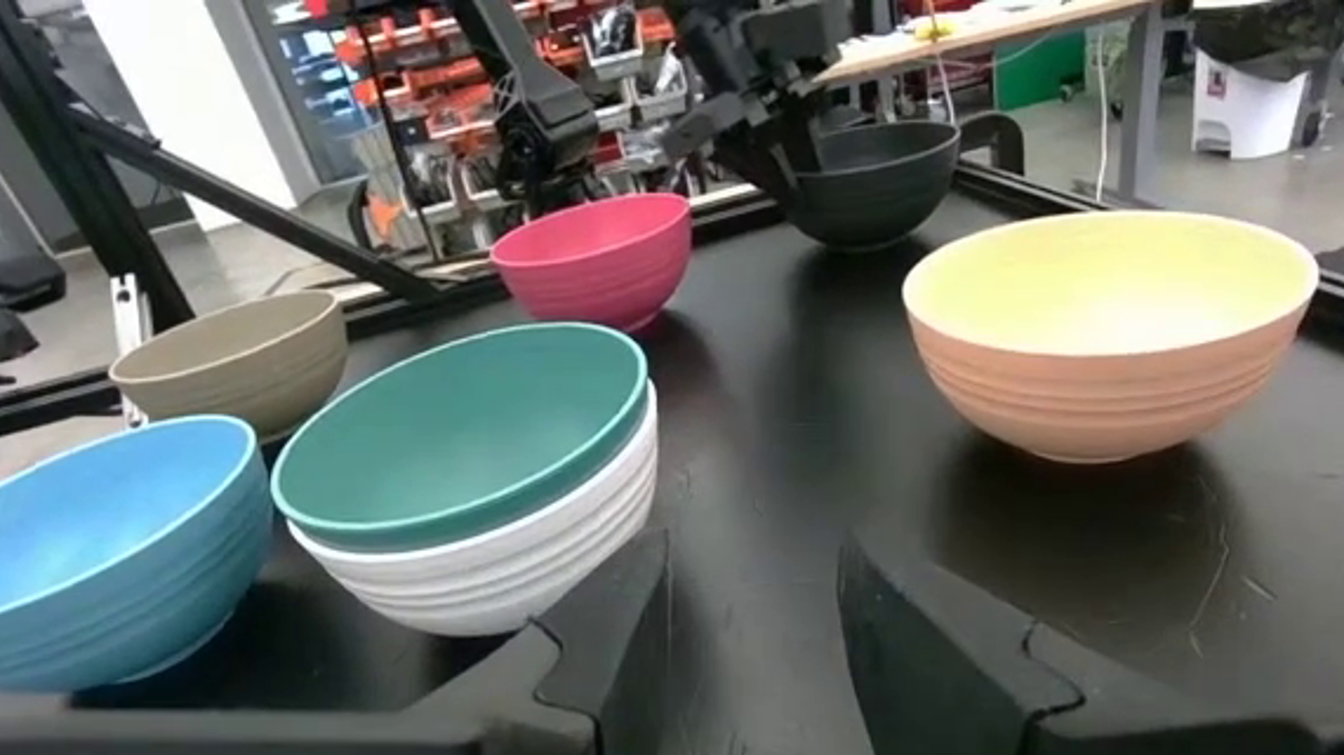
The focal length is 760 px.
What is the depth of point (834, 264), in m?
0.601
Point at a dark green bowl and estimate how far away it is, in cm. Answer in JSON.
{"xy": [464, 438], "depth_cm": 36.9}
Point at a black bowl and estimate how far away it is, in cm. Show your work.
Position in the image: (867, 201)
Endpoints: (799, 185), (949, 185)
Span in the image = 949 - 799 = 150 px
Actual span ≈ 11.5 cm
Depth = focal length × actual span / span in the image = 760 × 11.5 / 150 = 58.3 cm
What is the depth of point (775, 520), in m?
0.342
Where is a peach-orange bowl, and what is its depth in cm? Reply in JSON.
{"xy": [1107, 318], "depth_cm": 37.1}
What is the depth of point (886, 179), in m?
0.538
